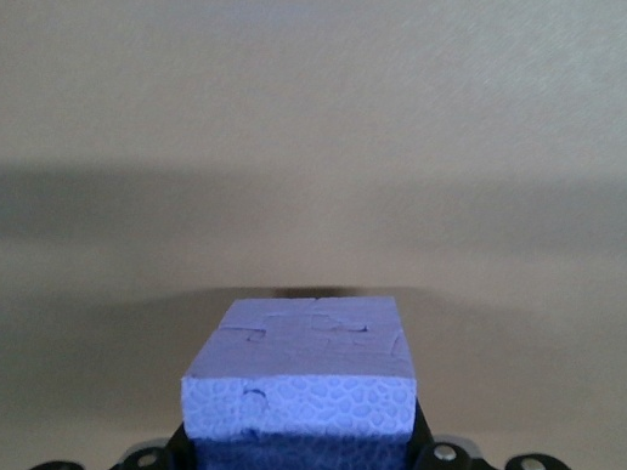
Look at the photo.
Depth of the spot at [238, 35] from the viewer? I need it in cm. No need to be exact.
~18 centimeters.

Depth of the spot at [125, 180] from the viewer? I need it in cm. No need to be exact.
~20 centimeters.

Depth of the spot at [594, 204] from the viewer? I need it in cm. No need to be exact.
~19 centimeters.

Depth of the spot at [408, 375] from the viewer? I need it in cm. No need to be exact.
~12 centimeters.

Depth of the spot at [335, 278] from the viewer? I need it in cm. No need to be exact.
~20 centimeters.

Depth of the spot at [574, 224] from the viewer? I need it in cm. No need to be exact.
~19 centimeters.

